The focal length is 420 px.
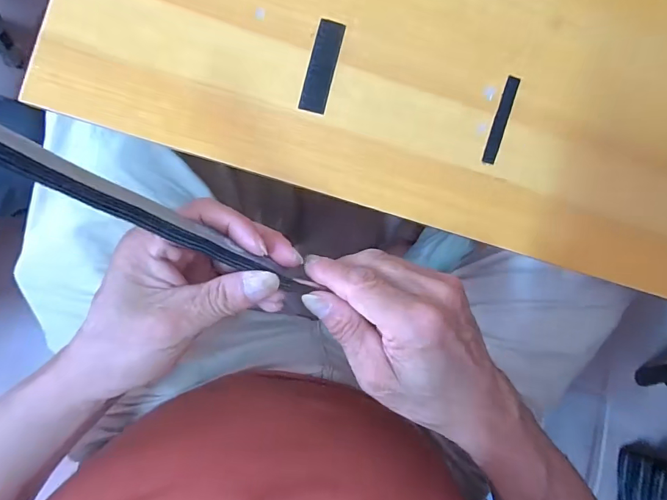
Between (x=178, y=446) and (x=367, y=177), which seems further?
(x=367, y=177)

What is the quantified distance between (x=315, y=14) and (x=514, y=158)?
187 millimetres

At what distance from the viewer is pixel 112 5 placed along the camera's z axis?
304 millimetres

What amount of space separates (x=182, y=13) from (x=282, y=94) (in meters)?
0.09

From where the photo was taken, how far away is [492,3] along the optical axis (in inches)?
12.06

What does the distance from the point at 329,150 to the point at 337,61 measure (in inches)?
2.63

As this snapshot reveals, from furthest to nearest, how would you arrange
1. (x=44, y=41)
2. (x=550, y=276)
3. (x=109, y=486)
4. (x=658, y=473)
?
1. (x=658, y=473)
2. (x=550, y=276)
3. (x=44, y=41)
4. (x=109, y=486)

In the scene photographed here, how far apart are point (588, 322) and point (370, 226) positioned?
400 millimetres

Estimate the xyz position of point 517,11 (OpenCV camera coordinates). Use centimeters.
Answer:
(14.5, -18.8, 30.7)

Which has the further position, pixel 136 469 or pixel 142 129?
pixel 142 129

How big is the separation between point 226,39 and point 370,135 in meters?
0.13

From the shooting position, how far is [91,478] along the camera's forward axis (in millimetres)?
283

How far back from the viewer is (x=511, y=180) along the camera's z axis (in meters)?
0.31

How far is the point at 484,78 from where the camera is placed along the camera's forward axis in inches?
12.20

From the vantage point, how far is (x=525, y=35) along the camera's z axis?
307mm

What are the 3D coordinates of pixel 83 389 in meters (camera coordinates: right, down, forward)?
(-0.136, 0.076, 0.249)

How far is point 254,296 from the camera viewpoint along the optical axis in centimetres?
23.9

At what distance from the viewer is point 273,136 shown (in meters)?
0.31

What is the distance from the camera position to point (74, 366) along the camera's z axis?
0.24 m

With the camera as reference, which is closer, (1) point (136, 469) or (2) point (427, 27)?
(1) point (136, 469)

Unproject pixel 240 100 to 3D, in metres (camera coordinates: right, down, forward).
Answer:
(-0.067, -0.111, 0.312)

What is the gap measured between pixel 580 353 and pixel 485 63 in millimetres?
286

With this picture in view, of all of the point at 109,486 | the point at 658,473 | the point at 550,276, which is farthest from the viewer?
the point at 658,473
